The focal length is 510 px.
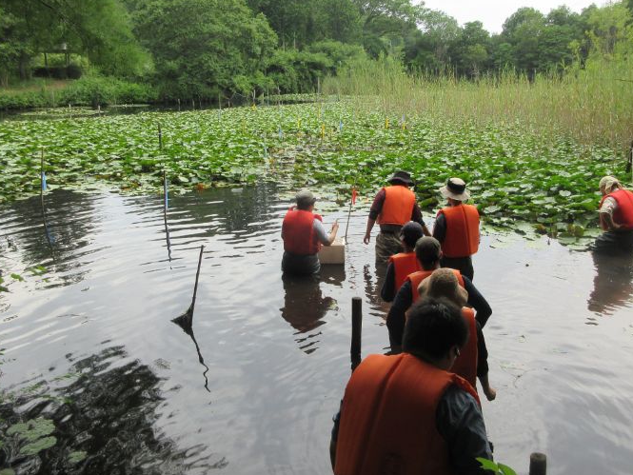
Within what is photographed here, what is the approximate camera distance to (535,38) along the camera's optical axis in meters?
56.0

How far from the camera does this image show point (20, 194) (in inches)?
463

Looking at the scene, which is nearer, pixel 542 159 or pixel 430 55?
pixel 542 159

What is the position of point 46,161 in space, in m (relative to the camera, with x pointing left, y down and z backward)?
(7.70, -2.18, -14.45)

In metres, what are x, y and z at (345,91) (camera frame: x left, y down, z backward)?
(-1.61, -8.21, -28.37)

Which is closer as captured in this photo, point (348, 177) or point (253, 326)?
point (253, 326)

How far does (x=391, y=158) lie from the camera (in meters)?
13.5

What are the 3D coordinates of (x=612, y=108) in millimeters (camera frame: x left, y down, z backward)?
(-7875, -3422, -13394)

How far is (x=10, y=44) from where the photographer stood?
37.7 metres

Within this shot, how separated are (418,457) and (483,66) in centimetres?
6840

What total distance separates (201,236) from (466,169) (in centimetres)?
624

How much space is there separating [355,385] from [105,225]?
8764 mm

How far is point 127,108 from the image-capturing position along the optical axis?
4212cm

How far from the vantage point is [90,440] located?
12.7 feet

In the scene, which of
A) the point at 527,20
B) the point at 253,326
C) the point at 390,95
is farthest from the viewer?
the point at 527,20

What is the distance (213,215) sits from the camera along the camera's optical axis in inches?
410

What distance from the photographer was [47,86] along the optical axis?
45.6 m

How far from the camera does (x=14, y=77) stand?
45.2 meters

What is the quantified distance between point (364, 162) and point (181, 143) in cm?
674

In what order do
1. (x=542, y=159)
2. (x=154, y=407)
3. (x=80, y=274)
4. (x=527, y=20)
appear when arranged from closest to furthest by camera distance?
1. (x=154, y=407)
2. (x=80, y=274)
3. (x=542, y=159)
4. (x=527, y=20)

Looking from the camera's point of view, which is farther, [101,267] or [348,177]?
[348,177]

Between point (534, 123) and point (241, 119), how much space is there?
1432 cm

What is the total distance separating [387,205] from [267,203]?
515cm
